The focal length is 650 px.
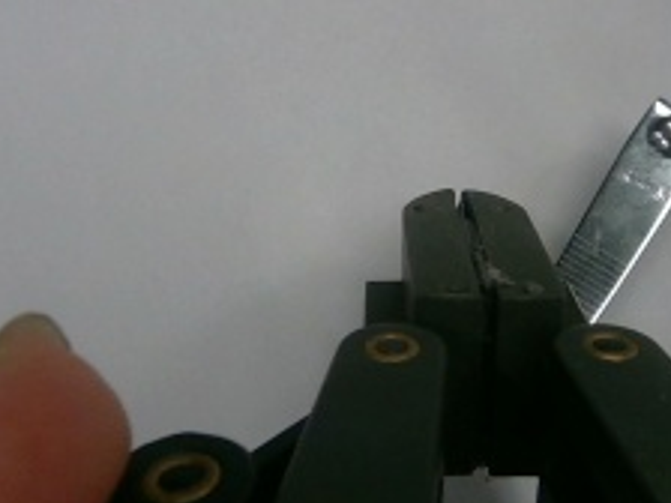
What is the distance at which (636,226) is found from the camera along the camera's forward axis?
10.4cm

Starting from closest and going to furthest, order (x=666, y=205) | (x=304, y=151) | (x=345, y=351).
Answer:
(x=345, y=351), (x=666, y=205), (x=304, y=151)

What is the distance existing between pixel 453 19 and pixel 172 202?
0.067 m

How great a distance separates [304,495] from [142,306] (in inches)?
2.76

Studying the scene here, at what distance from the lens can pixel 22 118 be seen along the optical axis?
13.6 cm

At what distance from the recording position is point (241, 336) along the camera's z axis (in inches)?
4.42

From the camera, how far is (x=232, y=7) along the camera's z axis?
141 mm

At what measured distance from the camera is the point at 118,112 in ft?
0.439

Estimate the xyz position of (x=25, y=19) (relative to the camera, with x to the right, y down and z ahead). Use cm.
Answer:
(-6.5, -4.9, 14.6)

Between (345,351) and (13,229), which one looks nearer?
(345,351)

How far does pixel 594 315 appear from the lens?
103 mm

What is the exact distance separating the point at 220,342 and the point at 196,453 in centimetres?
4.9

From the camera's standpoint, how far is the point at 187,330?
114mm

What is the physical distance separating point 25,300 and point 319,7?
8.0 cm

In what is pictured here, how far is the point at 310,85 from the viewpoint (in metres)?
0.131

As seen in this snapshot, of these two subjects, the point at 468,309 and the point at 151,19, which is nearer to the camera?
the point at 468,309

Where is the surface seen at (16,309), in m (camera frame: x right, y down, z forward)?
(-0.055, 0.010, 0.119)

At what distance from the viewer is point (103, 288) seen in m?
0.119

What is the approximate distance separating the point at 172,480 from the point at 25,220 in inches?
3.19

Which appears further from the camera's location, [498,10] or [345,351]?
[498,10]

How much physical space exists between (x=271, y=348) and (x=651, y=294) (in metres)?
0.065

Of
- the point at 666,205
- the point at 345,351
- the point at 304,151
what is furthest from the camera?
the point at 304,151

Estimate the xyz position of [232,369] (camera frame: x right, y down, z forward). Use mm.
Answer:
(-17, 20, 110)
